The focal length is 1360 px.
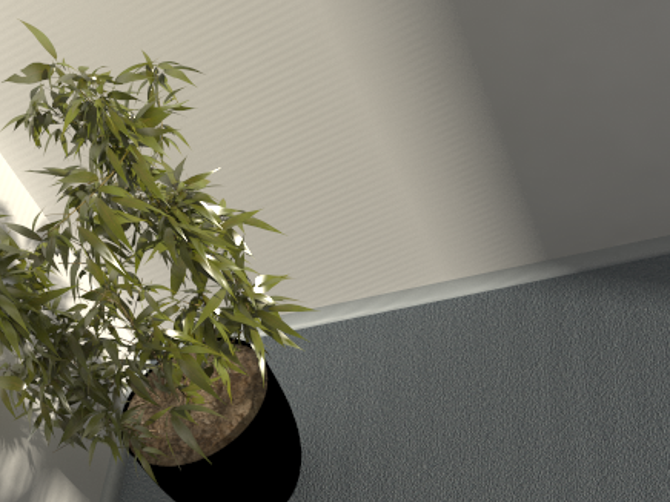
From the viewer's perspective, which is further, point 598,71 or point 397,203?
point 397,203

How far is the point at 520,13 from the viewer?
105 inches

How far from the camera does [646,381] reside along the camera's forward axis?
112 inches

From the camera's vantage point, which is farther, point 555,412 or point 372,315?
point 372,315

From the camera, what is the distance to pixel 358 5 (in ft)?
8.79

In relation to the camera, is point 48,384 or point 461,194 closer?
point 48,384

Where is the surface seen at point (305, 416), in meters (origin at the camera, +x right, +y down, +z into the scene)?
(-0.07, 0.38, 3.13)

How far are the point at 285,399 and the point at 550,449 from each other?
563 mm

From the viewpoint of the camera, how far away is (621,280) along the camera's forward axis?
3060 millimetres

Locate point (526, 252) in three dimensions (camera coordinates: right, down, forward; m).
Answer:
(0.44, 0.00, 3.13)

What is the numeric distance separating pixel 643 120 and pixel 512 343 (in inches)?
23.2

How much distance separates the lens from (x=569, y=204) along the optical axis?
3015mm

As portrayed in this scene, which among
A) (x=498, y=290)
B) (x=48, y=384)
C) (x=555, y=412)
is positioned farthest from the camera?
(x=498, y=290)

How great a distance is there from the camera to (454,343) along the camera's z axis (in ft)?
10.2

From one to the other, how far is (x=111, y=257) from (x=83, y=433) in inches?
16.9

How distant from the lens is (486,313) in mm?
3141

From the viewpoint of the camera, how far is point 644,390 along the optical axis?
2824 mm

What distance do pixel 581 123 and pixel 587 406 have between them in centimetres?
60

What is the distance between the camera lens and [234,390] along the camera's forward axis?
2.84 m

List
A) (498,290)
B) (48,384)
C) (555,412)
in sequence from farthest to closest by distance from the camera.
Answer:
(498,290) > (555,412) > (48,384)

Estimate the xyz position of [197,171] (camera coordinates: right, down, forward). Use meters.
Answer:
(-0.30, -0.18, 3.03)

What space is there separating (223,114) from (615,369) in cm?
100

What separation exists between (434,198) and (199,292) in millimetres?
648
